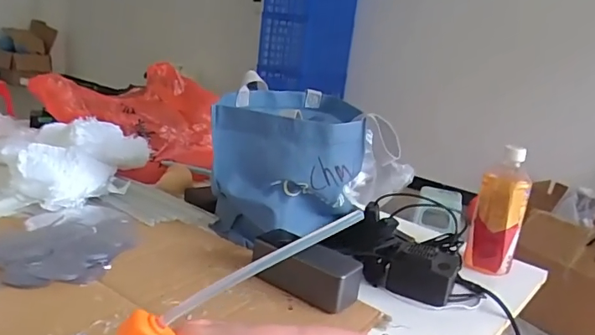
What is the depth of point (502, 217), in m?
0.67
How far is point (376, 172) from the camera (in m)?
0.88
